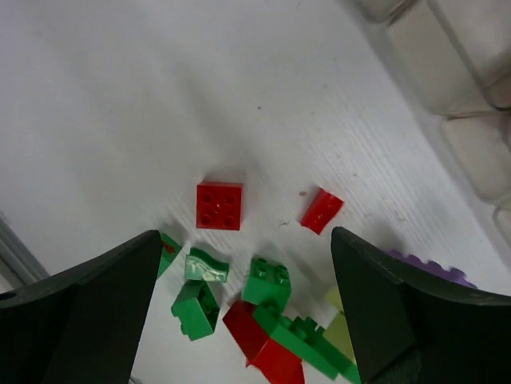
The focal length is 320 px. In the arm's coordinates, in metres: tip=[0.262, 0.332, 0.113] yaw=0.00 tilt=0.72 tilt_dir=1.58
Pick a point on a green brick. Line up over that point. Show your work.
Green brick: pixel (201, 267)
Where the gripper would land: (252, 201)
Offset right in the image ≈ -0.039 m
Offset up in the image ≈ -0.047 m
Image right, in the arm's axes = (cos(yaw), sin(yaw)) = (cos(0.00), sin(0.00)) = (1.000, 0.000)
Image up, in the arm's axes = (-sin(yaw), cos(yaw)) = (0.000, 1.000)
Move = offset right · image right + offset up · image up = -0.039 · (1.000, 0.000) + (-0.047) · (0.000, 1.000) = (-0.039, -0.047) m
Goal = tip + move = (0.262, 0.332) + (-0.039, -0.047) = (0.223, 0.285) m
Length of the move = √((-0.039)² + (-0.047)²) = 0.061 m
Already lined up (within 0.02 m)? 0.061 ≥ 0.02, so no
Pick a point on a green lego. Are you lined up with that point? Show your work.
Green lego: pixel (196, 308)
Where the gripper would land: (252, 201)
Offset right in the image ≈ -0.041 m
Offset up in the image ≈ -0.072 m
Image right, in the arm's axes = (cos(yaw), sin(yaw)) = (cos(0.00), sin(0.00)) = (1.000, 0.000)
Image up, in the arm's axes = (-sin(yaw), cos(yaw)) = (0.000, 1.000)
Move = offset right · image right + offset up · image up = -0.041 · (1.000, 0.000) + (-0.072) · (0.000, 1.000) = (-0.041, -0.072) m
Goal = tip + move = (0.262, 0.332) + (-0.041, -0.072) = (0.221, 0.260) m
Length of the move = √((-0.041)² + (-0.072)²) = 0.083 m
Lined up (within 0.02 m)? 0.083 ≥ 0.02, so no
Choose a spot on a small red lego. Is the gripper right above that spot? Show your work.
Small red lego: pixel (219, 199)
Where the gripper would land: (252, 201)
Offset right in the image ≈ -0.023 m
Offset up in the image ≈ 0.005 m
Image right, in the arm's axes = (cos(yaw), sin(yaw)) = (cos(0.00), sin(0.00)) = (1.000, 0.000)
Image up, in the arm's axes = (-sin(yaw), cos(yaw)) = (0.000, 1.000)
Move = offset right · image right + offset up · image up = -0.023 · (1.000, 0.000) + 0.005 · (0.000, 1.000) = (-0.023, 0.005) m
Goal = tip + move = (0.262, 0.332) + (-0.023, 0.005) = (0.239, 0.337) m
Length of the move = √((-0.023)² + 0.005²) = 0.024 m
Lined up (within 0.02 m)? 0.024 ≥ 0.02, so no
